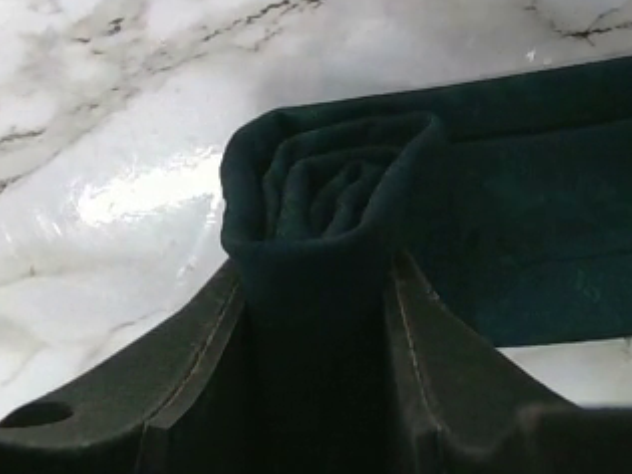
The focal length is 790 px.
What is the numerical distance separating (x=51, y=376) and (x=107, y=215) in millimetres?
50

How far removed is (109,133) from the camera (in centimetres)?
18.5

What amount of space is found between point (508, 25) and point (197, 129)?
0.245 ft

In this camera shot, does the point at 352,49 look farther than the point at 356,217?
Yes

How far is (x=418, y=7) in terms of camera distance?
0.553 ft

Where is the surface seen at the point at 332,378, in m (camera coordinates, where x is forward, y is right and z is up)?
(0.127, 0.003, -0.022)

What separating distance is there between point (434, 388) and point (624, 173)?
11.4 centimetres

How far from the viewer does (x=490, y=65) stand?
0.568ft

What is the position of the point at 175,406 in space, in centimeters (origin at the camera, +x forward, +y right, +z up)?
(8.0, -1.4, -1.7)

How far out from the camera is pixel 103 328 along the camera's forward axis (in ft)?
0.679

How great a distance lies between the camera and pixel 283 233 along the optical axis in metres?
0.138

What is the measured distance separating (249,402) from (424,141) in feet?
0.228

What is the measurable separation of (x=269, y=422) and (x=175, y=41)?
89mm

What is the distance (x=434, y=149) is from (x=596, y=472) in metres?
0.139

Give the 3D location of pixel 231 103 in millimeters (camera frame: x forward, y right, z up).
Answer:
(180, -19, 31)

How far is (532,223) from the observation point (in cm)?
18.1

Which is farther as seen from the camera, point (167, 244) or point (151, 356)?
point (167, 244)

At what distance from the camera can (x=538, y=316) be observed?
192mm

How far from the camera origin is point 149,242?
196 mm

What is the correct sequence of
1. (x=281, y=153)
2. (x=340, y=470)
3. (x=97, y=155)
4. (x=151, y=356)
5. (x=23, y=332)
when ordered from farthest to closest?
1. (x=23, y=332)
2. (x=97, y=155)
3. (x=281, y=153)
4. (x=340, y=470)
5. (x=151, y=356)

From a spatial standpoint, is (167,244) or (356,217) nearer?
(356,217)

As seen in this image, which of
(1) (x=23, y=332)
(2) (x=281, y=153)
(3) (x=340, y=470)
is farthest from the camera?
(1) (x=23, y=332)

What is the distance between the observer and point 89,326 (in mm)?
207
